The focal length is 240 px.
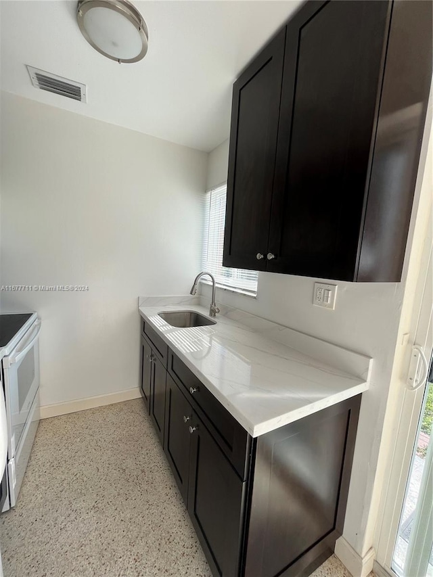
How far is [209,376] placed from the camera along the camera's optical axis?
1.00 metres

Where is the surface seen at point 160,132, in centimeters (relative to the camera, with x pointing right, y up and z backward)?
(-49, 136, -206)

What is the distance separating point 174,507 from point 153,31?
2462mm

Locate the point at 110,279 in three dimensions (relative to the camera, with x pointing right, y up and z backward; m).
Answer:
(-0.95, 0.08, -2.12)

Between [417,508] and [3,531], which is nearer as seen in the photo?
[417,508]

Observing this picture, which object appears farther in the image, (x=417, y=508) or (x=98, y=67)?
(x=98, y=67)

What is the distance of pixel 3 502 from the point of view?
1254mm

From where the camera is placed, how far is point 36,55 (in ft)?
4.26

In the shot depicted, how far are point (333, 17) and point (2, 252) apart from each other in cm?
230

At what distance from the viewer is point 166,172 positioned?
2.24m

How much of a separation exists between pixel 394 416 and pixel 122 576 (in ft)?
4.53

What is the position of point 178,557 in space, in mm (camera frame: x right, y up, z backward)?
(-177, -1272, -1119)

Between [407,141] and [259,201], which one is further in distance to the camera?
[259,201]

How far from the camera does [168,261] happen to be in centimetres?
235

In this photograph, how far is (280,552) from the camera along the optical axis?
922mm

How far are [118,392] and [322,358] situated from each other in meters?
1.92

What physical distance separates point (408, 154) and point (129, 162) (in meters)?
2.01

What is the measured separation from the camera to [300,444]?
0.89 meters

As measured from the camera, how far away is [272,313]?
156 cm

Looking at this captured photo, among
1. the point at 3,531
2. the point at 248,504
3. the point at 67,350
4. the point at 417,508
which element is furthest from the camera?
the point at 67,350

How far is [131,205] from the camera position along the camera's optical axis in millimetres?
2127

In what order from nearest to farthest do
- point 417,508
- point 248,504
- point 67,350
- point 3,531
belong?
point 248,504, point 417,508, point 3,531, point 67,350

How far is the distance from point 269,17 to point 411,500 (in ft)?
7.03
